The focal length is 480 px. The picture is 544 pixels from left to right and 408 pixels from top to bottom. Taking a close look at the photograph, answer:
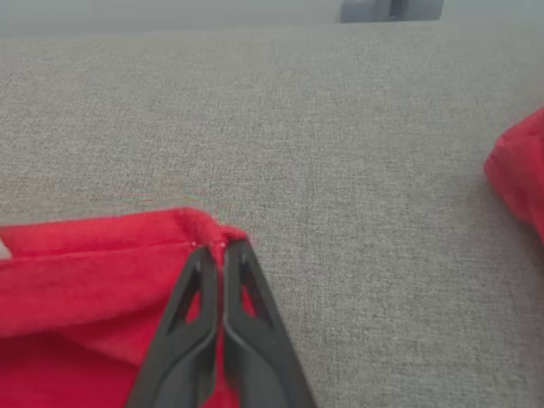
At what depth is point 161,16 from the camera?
58.0 cm

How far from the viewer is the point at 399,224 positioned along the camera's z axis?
8.14 inches

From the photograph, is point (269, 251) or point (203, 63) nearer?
point (269, 251)

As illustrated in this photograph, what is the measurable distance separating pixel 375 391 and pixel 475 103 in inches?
6.18

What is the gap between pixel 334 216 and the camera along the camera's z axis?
0.21m

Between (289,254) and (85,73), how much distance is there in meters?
0.19

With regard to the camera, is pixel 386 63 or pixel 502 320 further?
pixel 386 63

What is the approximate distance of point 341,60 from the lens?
11.45 inches

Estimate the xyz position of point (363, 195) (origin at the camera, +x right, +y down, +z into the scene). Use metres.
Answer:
(0.040, -0.004, 0.216)

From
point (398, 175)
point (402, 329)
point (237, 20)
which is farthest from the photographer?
point (237, 20)

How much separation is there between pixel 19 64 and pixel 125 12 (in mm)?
305

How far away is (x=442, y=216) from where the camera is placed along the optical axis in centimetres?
20.9

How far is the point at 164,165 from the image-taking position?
9.54 inches

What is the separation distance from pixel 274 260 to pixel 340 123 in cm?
9.0

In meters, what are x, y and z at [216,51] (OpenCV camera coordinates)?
(-0.036, -0.099, 0.307)

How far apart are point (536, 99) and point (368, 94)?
79 millimetres

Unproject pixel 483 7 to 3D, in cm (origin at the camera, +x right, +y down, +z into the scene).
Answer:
(24.3, -22.8, 58.4)

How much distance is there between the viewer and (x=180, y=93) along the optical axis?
28.0 centimetres

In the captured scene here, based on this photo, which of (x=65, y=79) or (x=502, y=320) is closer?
(x=502, y=320)

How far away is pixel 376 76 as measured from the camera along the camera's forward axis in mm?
277

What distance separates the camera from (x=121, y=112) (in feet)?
0.89

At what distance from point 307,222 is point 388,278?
40 millimetres

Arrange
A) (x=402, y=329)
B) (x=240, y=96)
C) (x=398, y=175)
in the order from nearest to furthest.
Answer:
1. (x=402, y=329)
2. (x=398, y=175)
3. (x=240, y=96)
